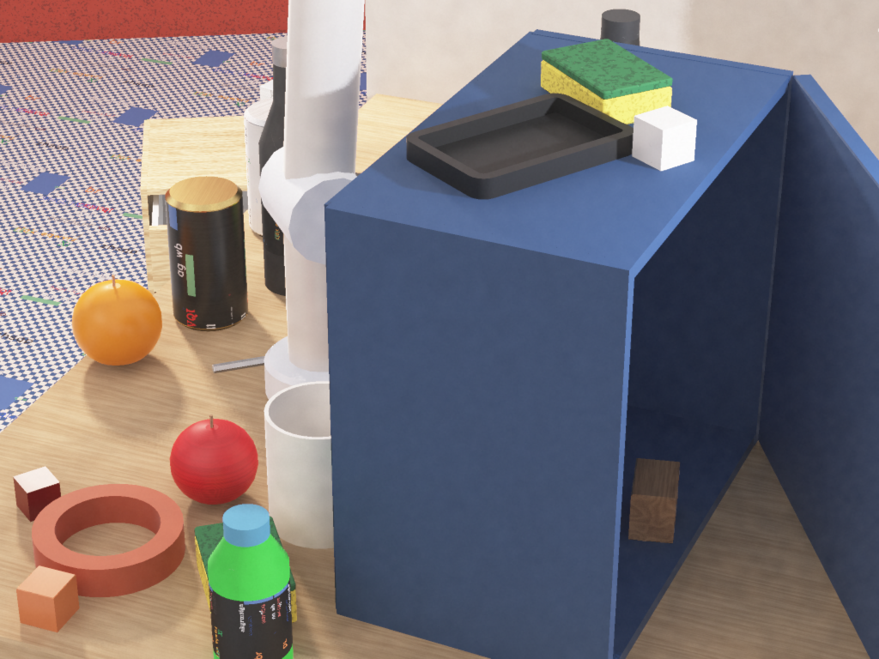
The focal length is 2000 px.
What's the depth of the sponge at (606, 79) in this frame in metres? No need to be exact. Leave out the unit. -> 1.4
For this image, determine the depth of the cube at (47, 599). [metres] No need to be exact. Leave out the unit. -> 1.4
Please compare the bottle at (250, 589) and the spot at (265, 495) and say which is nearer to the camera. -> bottle at (250, 589)
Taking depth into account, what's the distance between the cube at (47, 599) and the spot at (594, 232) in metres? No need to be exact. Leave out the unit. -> 0.5
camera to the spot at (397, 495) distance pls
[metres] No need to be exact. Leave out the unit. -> 1.3
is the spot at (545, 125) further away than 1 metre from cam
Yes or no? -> yes
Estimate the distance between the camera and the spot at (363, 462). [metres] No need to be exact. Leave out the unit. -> 1.3
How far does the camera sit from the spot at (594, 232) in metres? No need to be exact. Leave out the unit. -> 1.2
